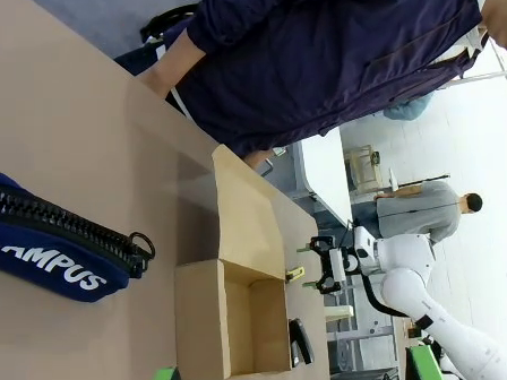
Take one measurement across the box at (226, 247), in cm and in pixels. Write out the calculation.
Actual size ≈ 41.5 cm
Edge pixels: (221, 147), (234, 374)
Size in the image = sqrt((234 - 221)^2 + (374 - 147)^2) = 227 px
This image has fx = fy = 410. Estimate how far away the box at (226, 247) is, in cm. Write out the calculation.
Depth = focal length * actual size / size in the image = 410 * 41.5 / 227 = 75.0 cm
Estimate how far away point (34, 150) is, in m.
0.412
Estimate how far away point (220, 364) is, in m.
0.569
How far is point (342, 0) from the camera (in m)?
0.599
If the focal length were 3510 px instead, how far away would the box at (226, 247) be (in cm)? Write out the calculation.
Depth = focal length * actual size / size in the image = 3510 * 41.5 / 227 = 641.7 cm
